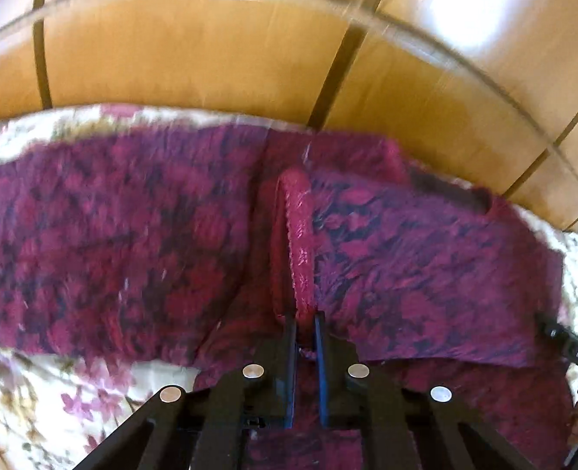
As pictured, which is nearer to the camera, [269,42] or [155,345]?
[155,345]

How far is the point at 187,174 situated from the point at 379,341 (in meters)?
0.15

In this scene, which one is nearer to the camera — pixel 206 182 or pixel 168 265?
pixel 168 265

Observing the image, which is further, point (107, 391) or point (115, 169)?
point (115, 169)

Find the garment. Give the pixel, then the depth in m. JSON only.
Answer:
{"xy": [299, 234], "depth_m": 0.123}

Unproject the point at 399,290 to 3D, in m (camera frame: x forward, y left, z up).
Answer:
(0.149, -0.067, -0.033)

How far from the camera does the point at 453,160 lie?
0.33m

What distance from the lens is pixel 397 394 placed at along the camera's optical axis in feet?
0.20

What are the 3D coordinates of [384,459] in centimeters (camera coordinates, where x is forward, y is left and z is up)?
(3.9, -2.0, -4.8)

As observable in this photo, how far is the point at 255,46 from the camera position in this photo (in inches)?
8.88

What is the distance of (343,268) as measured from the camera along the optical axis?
0.474ft

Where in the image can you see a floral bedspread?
[24,398]

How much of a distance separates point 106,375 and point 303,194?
14.1cm

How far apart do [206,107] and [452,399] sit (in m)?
0.34

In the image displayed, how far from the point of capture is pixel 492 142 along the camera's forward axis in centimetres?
28.8

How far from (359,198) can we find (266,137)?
0.09 meters

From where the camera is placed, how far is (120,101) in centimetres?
26.0

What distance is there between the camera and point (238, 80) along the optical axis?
0.848 ft

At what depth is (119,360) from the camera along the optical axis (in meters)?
0.11
